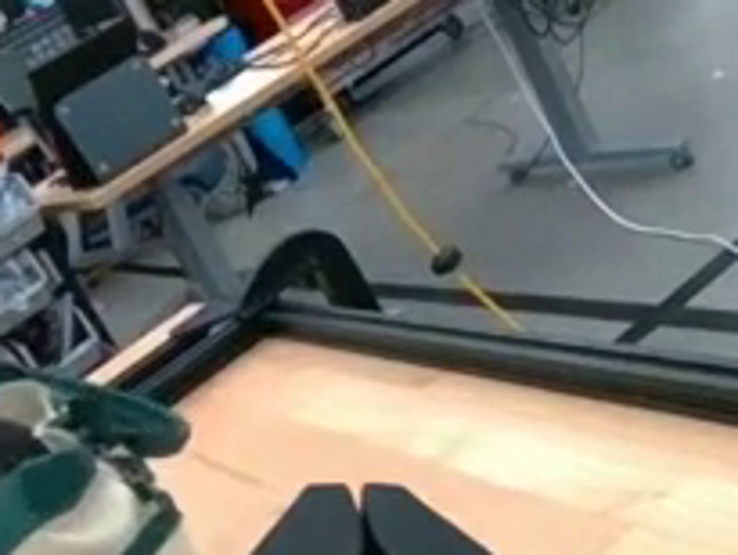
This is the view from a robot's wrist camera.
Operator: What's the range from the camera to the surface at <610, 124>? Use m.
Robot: Approx. 3.818 m
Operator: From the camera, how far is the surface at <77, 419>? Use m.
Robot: Approx. 0.425 m
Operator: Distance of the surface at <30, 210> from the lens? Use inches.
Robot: Approx. 91.6 in
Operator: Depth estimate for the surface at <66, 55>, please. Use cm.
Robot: Approx. 234.9 cm
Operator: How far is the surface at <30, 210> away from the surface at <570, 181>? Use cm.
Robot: Approx. 173.2 cm
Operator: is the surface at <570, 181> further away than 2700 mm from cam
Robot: Yes
